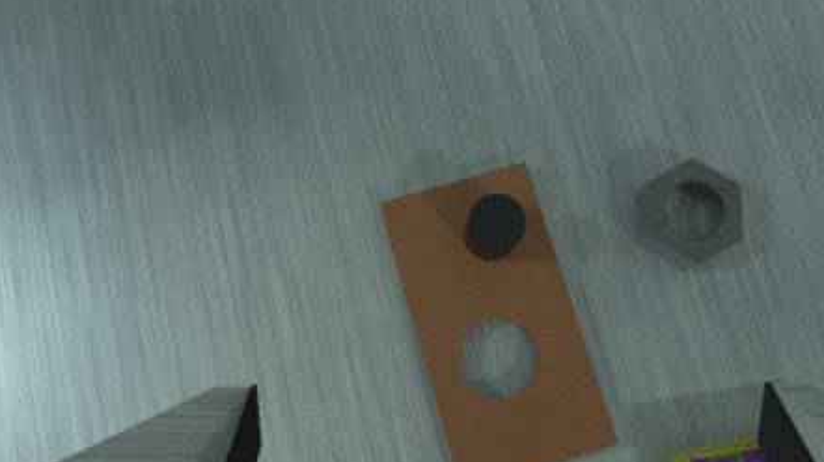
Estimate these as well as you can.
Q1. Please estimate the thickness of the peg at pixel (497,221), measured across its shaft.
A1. 0.018m

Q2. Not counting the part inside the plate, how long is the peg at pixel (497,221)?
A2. 0.024m

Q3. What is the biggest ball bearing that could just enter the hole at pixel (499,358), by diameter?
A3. 0.026m

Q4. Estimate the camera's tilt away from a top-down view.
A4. 10 degrees

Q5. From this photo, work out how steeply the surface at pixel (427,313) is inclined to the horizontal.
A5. 0 degrees

